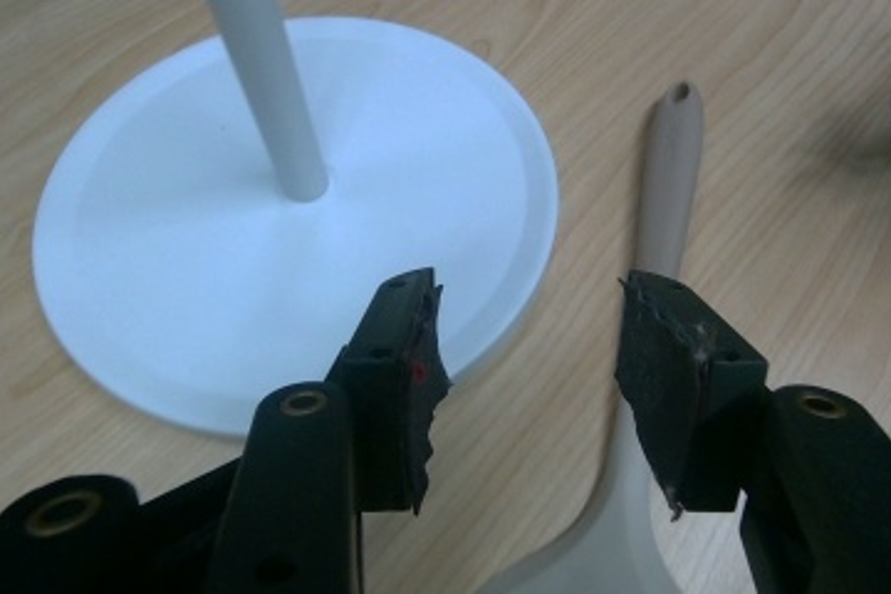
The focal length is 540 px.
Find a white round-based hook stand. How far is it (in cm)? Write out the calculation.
Location: (204, 233)
Edges: (35, 288), (549, 151)
Size in pixels = √((549 - 35)² + (288 - 151)²) = 532 px
Physical size ≈ 20.9 cm
Depth = focal length × physical size / size in pixels = 540 × 20.9 / 532 = 21.2 cm
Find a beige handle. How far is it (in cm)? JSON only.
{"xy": [667, 174], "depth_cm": 24.0}
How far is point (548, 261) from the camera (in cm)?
21.4
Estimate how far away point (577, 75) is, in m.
0.28
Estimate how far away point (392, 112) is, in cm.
24.6
